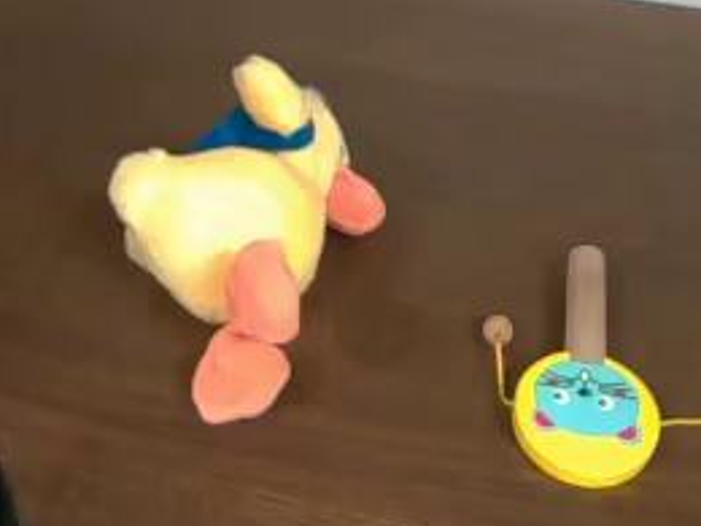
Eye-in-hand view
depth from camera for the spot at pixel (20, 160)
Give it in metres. Somewhere near 0.424 m.
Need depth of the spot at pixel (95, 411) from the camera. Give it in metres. Close to 0.312 m.
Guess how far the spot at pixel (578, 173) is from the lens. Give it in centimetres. The spot at pixel (578, 173) sits about 42.1 cm away.
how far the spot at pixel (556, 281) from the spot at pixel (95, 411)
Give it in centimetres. Approximately 18.4 cm.
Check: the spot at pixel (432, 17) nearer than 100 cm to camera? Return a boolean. True
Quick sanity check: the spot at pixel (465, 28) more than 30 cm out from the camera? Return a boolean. True
